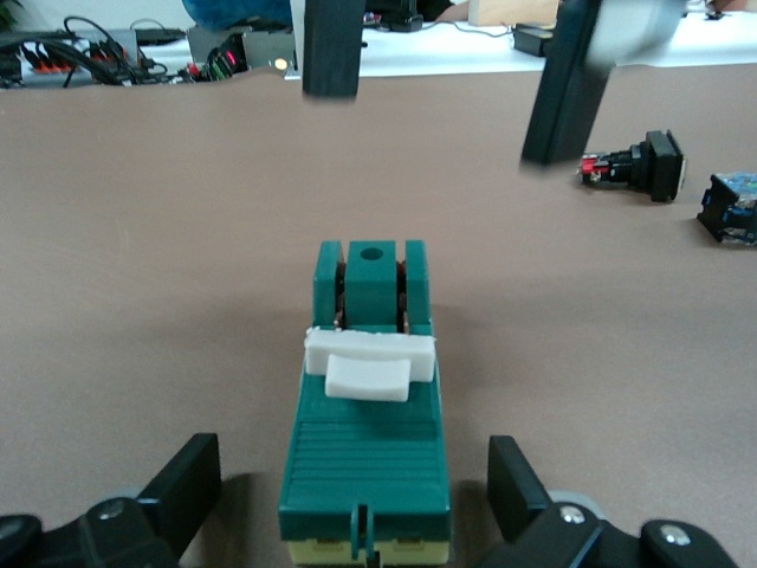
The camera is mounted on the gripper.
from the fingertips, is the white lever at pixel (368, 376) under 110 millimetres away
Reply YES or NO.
YES
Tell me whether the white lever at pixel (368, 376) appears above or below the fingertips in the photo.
above
